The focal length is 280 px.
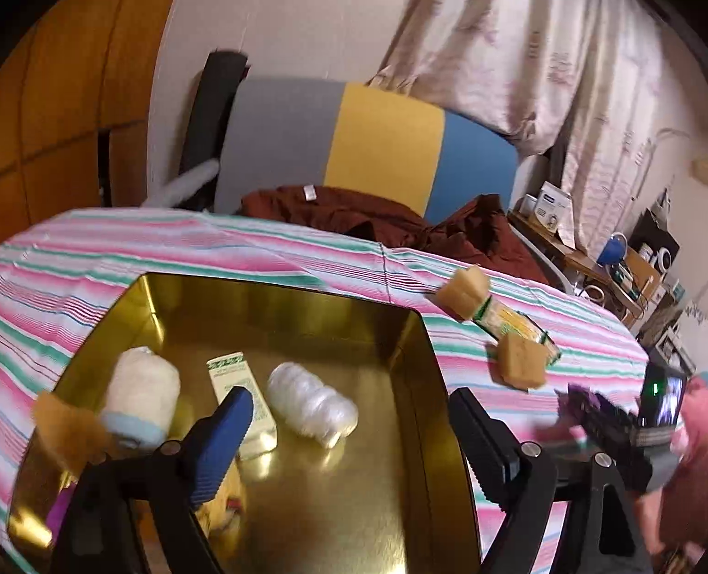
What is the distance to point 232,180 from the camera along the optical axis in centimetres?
87.2

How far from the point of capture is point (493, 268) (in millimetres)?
653

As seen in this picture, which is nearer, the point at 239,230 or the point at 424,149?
the point at 239,230

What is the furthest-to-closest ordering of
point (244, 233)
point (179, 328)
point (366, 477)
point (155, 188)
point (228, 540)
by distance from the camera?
point (155, 188), point (244, 233), point (179, 328), point (366, 477), point (228, 540)

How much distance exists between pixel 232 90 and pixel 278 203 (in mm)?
545

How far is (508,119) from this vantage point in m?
0.904

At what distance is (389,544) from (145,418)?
181mm

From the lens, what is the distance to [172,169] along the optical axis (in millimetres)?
1064

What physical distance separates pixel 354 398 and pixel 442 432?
0.082m

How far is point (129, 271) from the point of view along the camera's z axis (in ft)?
0.937

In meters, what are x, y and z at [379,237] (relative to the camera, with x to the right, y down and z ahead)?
(0.078, -0.150, 0.848)

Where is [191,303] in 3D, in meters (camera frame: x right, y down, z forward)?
(-0.159, 0.013, 0.244)

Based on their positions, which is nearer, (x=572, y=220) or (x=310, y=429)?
(x=310, y=429)

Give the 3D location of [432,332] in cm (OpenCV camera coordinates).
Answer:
(9.4, 5.3, 32.5)

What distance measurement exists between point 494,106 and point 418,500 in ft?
4.207

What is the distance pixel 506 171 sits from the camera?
0.980 meters

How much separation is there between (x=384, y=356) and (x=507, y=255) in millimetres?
750

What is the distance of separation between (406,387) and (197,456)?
0.684 feet

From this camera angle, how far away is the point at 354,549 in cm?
12.1

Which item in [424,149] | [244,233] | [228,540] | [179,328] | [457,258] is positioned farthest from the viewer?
[424,149]

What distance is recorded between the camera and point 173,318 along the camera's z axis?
0.246 metres

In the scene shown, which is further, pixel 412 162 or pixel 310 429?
pixel 412 162

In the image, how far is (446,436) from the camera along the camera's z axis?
0.165 m
